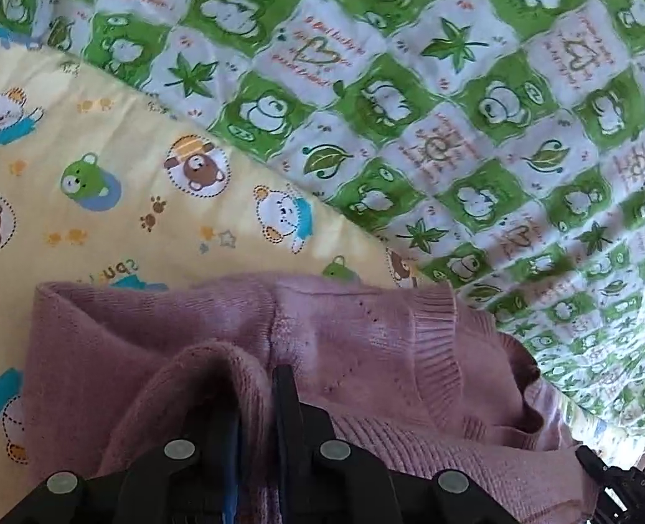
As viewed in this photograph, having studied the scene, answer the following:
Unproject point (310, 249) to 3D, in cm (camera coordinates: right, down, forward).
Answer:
(-0.7, -0.7, 21.2)

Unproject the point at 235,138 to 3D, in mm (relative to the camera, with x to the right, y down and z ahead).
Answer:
(-50, -74, 214)

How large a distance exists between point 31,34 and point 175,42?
9.8 centimetres

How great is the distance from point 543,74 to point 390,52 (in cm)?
8.2

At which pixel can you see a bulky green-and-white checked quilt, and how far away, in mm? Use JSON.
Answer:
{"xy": [451, 65], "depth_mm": 166}

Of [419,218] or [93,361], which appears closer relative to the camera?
[93,361]

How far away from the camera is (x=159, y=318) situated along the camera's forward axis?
4.88 inches

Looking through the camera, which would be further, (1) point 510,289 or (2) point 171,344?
(1) point 510,289

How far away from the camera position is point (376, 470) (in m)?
0.071

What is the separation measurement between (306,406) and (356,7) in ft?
0.544

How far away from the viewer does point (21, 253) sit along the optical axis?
0.116 meters

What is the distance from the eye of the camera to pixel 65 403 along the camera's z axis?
9.4 cm

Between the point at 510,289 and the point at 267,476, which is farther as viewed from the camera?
the point at 510,289

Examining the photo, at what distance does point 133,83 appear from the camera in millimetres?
182

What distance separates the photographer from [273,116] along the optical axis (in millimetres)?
204

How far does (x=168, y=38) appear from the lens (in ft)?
0.540

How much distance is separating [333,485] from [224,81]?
19.4 cm

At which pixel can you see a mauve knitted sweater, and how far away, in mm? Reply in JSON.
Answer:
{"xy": [363, 357], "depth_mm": 187}

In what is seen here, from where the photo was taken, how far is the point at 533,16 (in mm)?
132
